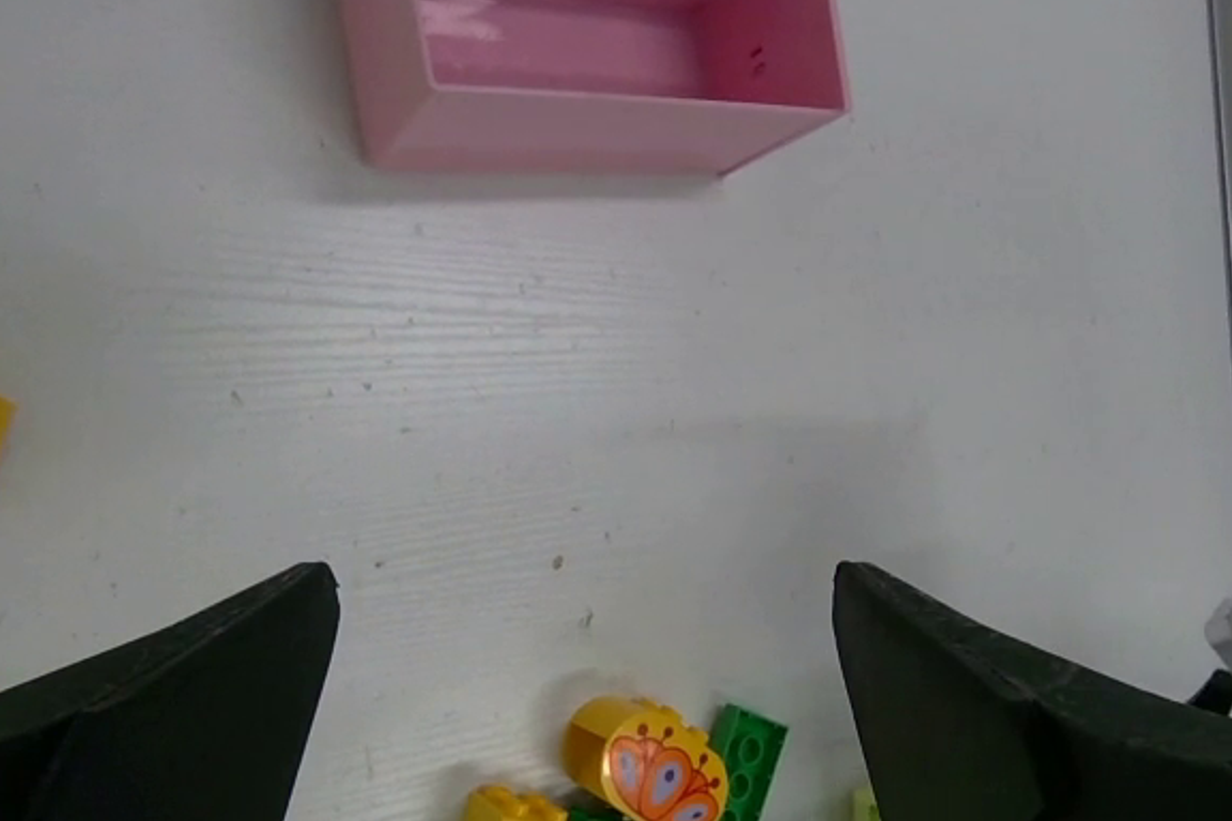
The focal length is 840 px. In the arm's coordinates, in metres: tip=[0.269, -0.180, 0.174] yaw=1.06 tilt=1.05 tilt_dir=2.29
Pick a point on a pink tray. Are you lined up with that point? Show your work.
Pink tray: pixel (593, 63)
Going straight down, the gripper lands at: (360, 567)
Offset right in the picture ≈ 0.089 m
Offset up in the picture ≈ 0.203 m
Picture right, in the arm's axes = (cos(yaw), sin(yaw)) = (cos(1.06), sin(1.06)) = (0.489, 0.872)
Picture up, in the arm's axes = (-sin(yaw), cos(yaw)) = (-0.872, 0.489)
Move = offset right · picture right + offset up · picture up = 0.089 · (0.489, 0.872) + 0.203 · (-0.872, 0.489) = (-0.133, 0.177) m
Goal = tip + move = (0.269, -0.180) + (-0.133, 0.177) = (0.136, -0.003) m
Length of the move = √((-0.133)² + 0.177²) = 0.221 m
Lined up (within 0.02 m)? 0.221 ≥ 0.02, so no
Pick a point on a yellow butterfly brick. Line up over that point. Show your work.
Yellow butterfly brick: pixel (661, 772)
Going straight down, the gripper lands at: (360, 567)
Offset right in the picture ≈ 0.108 m
Offset up in the picture ≈ -0.080 m
Picture right, in the arm's axes = (cos(yaw), sin(yaw)) = (cos(1.06), sin(1.06)) = (0.489, 0.872)
Picture up, in the arm's axes = (-sin(yaw), cos(yaw)) = (-0.872, 0.489)
Move = offset right · picture right + offset up · picture up = 0.108 · (0.489, 0.872) + (-0.080) · (-0.872, 0.489) = (0.123, 0.055) m
Goal = tip + move = (0.269, -0.180) + (0.123, 0.055) = (0.392, -0.125) m
Length of the move = √(0.123² + 0.055²) = 0.135 m
Lined up already (within 0.02 m)? 0.135 ≥ 0.02, so no
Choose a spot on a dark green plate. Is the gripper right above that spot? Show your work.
Dark green plate: pixel (734, 783)
Going straight down, the gripper lands at: (360, 567)
Offset right in the picture ≈ 0.160 m
Offset up in the picture ≈ -0.097 m
Picture right, in the arm's axes = (cos(yaw), sin(yaw)) = (cos(1.06), sin(1.06)) = (0.489, 0.872)
Picture up, in the arm's axes = (-sin(yaw), cos(yaw)) = (-0.872, 0.489)
Move = offset right · picture right + offset up · picture up = 0.160 · (0.489, 0.872) + (-0.097) · (-0.872, 0.489) = (0.163, 0.092) m
Goal = tip + move = (0.269, -0.180) + (0.163, 0.092) = (0.432, -0.088) m
Length of the move = √(0.163² + 0.092²) = 0.187 m
Lined up (within 0.02 m)? 0.187 ≥ 0.02, so no
